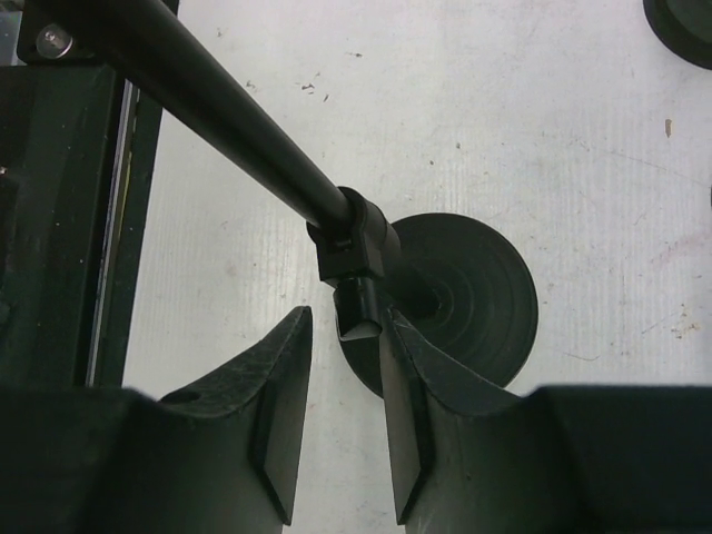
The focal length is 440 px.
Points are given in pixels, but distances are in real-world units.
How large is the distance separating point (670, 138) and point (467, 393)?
0.288 meters

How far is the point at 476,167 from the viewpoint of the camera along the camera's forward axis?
11.29 inches

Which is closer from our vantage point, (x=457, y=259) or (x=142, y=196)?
(x=457, y=259)

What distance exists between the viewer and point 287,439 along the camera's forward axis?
9.1 centimetres

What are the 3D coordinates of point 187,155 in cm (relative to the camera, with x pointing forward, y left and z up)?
(31.2, 11.9, 7.9)

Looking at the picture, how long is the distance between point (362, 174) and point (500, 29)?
0.141m

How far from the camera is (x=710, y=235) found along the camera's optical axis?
263mm

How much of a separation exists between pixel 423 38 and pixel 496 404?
299 millimetres

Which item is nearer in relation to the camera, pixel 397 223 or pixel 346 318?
pixel 346 318

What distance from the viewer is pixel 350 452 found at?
0.871ft

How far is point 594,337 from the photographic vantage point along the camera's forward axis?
0.261 metres

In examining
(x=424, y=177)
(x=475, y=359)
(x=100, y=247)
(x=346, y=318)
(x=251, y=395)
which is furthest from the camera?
(x=100, y=247)

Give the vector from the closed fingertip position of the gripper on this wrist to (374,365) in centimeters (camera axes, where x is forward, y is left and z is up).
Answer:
(11.7, -1.5, -4.2)

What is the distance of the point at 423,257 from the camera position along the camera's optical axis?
0.265 meters

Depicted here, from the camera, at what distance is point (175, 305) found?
295mm

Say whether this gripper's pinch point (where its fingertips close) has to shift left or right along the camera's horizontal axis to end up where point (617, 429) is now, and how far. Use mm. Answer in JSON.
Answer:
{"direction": "right", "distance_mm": 23}

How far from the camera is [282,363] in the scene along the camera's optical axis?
9.5 centimetres

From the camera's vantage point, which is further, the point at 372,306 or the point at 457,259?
the point at 457,259

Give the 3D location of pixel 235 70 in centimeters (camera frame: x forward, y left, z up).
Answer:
(31.9, 8.7, 14.3)

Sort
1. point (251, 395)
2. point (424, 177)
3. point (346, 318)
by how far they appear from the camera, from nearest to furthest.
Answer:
point (251, 395)
point (346, 318)
point (424, 177)

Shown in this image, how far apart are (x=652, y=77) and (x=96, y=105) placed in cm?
39.2

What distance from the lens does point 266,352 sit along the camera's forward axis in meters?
0.103

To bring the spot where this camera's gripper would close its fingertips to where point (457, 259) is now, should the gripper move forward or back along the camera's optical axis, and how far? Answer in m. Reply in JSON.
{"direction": "forward", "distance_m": 0.113}

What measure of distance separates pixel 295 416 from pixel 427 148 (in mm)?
230

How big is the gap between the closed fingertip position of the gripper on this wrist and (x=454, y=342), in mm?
124

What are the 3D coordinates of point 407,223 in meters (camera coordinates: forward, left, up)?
(0.271, -0.033, 0.026)

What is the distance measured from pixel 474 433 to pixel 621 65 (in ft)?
1.084
